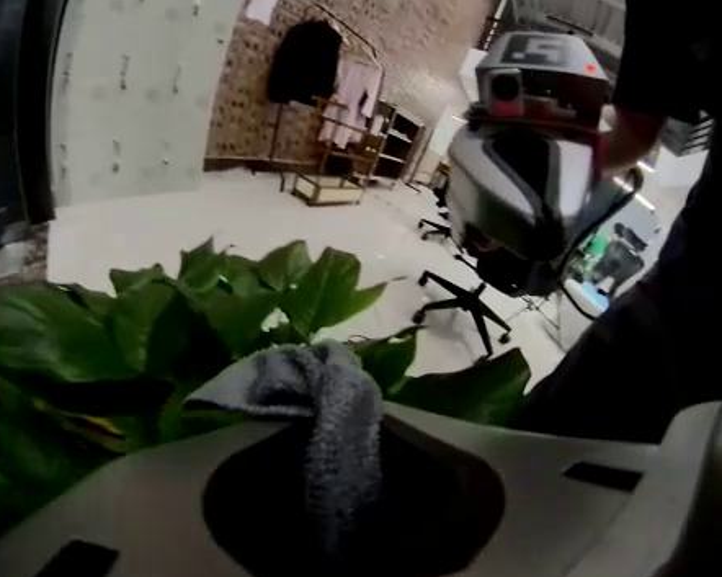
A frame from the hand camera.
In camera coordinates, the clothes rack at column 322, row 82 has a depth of 1.499m.
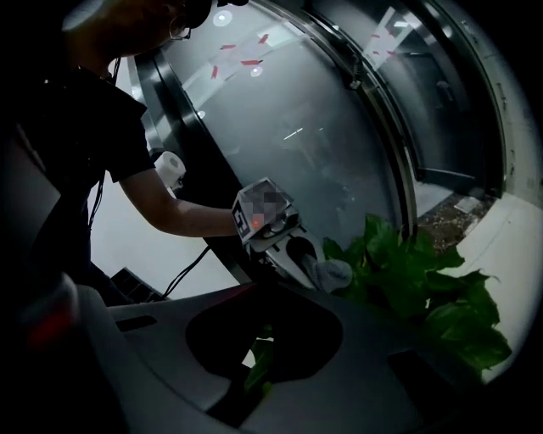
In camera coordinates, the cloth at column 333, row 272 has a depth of 0.156m.
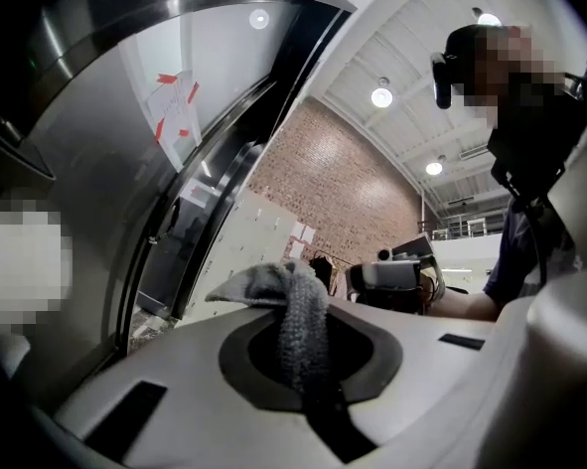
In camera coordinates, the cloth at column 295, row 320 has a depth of 0.078m.
